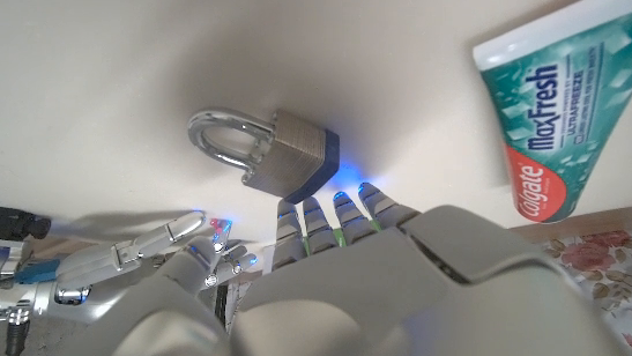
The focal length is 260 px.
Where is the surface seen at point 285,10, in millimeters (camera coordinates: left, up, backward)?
(10, 49, -84)

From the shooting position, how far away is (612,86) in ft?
0.307

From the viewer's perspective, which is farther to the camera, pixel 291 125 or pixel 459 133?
pixel 459 133

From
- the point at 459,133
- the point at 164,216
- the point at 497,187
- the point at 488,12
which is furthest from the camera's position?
the point at 164,216

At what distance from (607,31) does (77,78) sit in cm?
18.7

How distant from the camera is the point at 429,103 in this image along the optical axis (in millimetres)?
122

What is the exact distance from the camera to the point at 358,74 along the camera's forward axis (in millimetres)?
106

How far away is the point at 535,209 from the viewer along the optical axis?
175 millimetres

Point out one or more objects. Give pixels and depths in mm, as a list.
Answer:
- padlock (266,155): 121 mm

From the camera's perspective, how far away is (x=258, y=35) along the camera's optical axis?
0.296 feet

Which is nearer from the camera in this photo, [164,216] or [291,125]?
[291,125]

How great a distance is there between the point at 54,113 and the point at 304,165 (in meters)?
0.116

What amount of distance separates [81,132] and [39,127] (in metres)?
0.018

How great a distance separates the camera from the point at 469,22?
0.089 metres

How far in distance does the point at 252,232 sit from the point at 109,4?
0.870 ft

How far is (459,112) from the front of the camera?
129 millimetres

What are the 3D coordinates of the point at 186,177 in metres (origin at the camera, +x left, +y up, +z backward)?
(0.089, 0.000, -0.179)

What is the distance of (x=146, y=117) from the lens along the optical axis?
0.124 m
